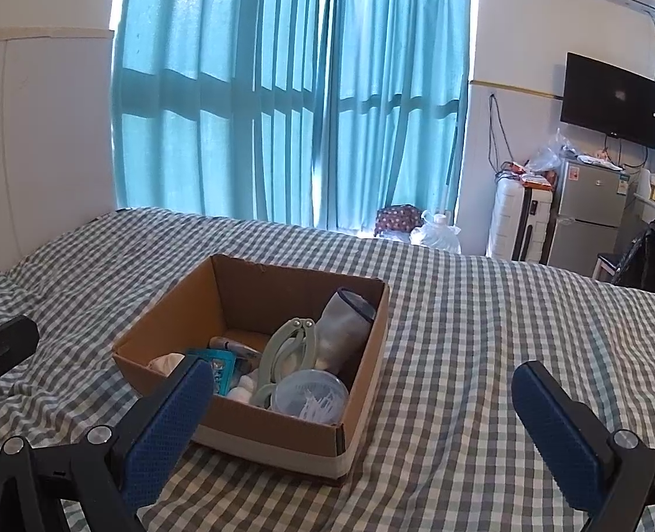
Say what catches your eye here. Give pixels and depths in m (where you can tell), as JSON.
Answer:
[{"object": "checked bedspread", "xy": [481, 477], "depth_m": 0.267}, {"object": "grey pouch", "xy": [344, 326], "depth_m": 0.332}, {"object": "clear round tub", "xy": [309, 394]}]

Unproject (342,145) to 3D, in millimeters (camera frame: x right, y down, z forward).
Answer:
(89, -797, 2291)

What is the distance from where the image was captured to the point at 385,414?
344mm

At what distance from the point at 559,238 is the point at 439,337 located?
158.2cm

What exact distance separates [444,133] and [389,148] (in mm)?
376

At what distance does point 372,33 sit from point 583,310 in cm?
218.7

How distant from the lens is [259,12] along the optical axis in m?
1.237

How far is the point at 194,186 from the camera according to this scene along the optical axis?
48.27 inches

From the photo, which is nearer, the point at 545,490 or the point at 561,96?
the point at 545,490

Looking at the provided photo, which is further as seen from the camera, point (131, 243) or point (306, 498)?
point (131, 243)

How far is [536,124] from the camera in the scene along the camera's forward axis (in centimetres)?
175.1

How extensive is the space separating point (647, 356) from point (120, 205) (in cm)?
121.1

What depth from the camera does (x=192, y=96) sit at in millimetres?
1096

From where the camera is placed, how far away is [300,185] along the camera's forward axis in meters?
2.162

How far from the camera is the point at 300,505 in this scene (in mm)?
267

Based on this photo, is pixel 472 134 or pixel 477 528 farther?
pixel 472 134

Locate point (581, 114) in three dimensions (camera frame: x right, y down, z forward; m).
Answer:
(1.455, -0.884, 1.566)

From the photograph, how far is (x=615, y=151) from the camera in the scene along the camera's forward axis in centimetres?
158.8
